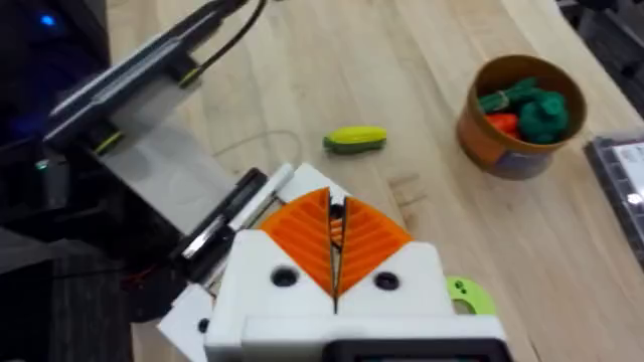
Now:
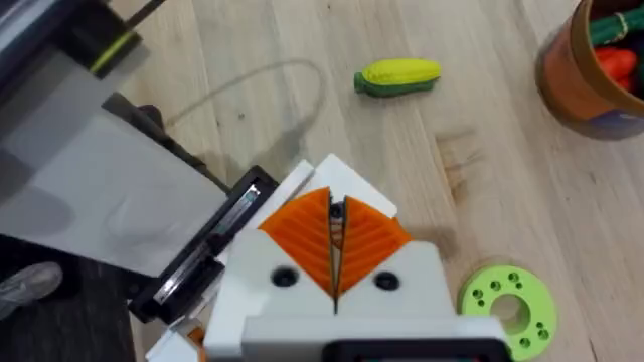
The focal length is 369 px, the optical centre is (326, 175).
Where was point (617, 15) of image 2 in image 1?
[498, 92]
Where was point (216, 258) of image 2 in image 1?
[226, 225]
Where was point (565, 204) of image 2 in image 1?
[492, 229]
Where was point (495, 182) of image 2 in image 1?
[437, 214]
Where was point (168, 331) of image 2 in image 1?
[190, 285]
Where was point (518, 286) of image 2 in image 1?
[463, 292]
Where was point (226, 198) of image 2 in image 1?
[235, 185]
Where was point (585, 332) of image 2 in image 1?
[524, 332]
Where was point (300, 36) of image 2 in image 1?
[282, 115]
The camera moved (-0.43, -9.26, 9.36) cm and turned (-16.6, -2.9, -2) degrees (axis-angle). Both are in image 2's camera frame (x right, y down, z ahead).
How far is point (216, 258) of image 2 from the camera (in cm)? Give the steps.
In image 1: (226, 225)
Lens distortion: small
With the camera's turn undone = (226, 225) rotated by (16.6, 2.9, 2) degrees = (246, 114)
Disparity in y = 114 - 258 = -144 px
Pixels from centre = 114 - 175 = -61 px
Depth = (focal length · move down - pixels from centre · move ahead) / disparity = (369 · (-9.26) - (-61) · 9.36) / (-144) = (-3416.94 - (-570.96)) / (-144) = -2845.98 / (-144) = 19.8 cm
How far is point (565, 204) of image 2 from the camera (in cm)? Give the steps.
In image 1: (492, 229)
Lens distortion: small
With the camera's turn undone = (492, 229) rotated by (16.6, 2.9, 2) degrees = (514, 128)
Disparity in y = 128 - 204 = -76 px
Pixels from centre = 128 - 175 = -47 px
Depth = (focal length · move down - pixels from centre · move ahead) / disparity = (369 · (-9.26) - (-47) · 9.36) / (-76) = (-3416.94 - (-439.92)) / (-76) = -2977.02 / (-76) = 39.2 cm
